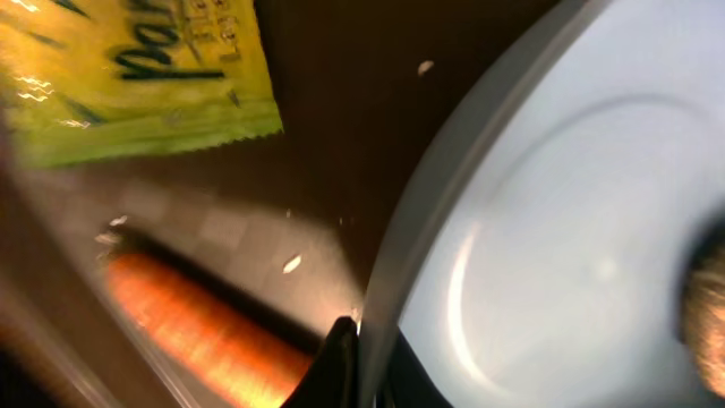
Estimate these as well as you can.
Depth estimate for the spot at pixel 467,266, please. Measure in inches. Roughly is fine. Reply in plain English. The distance from the camera to the spot at pixel 467,266 is 4 inches.
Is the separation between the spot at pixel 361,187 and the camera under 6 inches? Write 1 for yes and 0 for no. 1
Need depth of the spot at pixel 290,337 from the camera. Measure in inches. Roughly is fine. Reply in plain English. The spot at pixel 290,337 is at a depth of 5 inches.
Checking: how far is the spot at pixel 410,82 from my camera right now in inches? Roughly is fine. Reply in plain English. The depth of the spot at pixel 410,82 is 4 inches.
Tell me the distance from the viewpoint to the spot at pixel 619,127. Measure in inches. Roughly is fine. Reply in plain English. In camera coordinates, the spot at pixel 619,127 has a depth of 4 inches.
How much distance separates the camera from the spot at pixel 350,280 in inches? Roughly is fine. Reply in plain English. In camera coordinates, the spot at pixel 350,280 has a depth of 5 inches.
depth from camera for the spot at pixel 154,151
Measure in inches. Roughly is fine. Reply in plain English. The spot at pixel 154,151 appears at a camera distance of 3 inches.
